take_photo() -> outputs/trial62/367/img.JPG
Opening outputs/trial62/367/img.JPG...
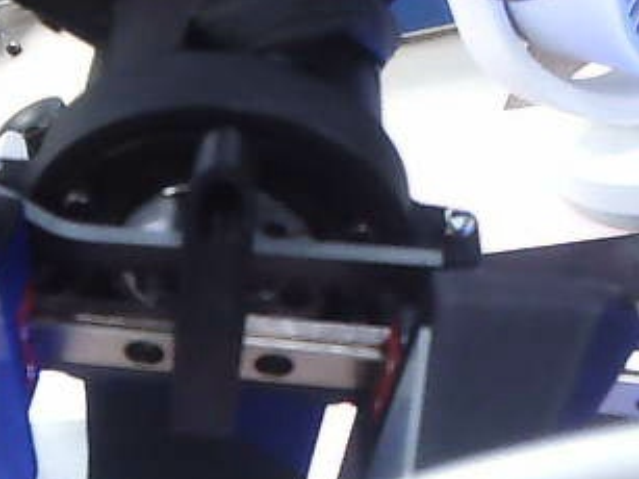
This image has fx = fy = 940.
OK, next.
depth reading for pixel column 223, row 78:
14 cm.
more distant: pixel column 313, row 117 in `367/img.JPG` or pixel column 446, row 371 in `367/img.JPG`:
Pixel column 313, row 117 in `367/img.JPG`.
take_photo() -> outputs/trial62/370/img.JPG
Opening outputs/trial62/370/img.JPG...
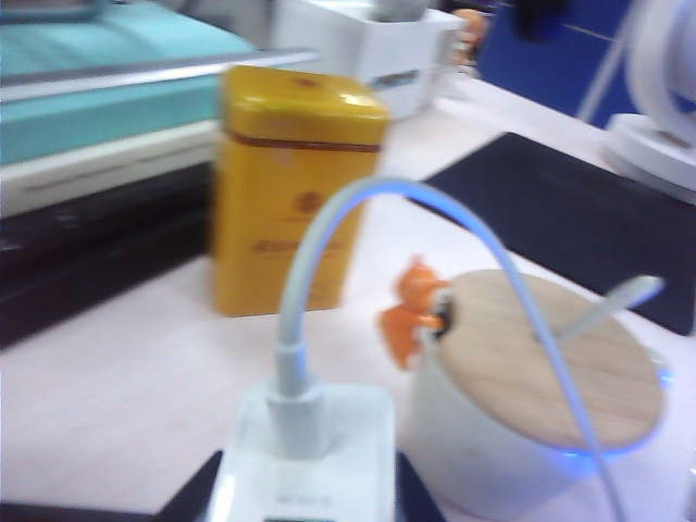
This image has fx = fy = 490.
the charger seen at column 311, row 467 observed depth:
9 cm.
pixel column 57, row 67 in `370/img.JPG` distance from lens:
30 cm.
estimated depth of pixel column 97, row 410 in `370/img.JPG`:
23 cm.
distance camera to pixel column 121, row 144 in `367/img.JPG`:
14 cm.
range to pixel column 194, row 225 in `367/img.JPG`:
13 cm.
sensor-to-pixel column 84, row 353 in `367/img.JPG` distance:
14 cm.
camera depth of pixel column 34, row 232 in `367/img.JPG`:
13 cm.
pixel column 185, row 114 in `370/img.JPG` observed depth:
33 cm.
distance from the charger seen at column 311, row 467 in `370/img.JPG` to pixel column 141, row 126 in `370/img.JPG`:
28 cm.
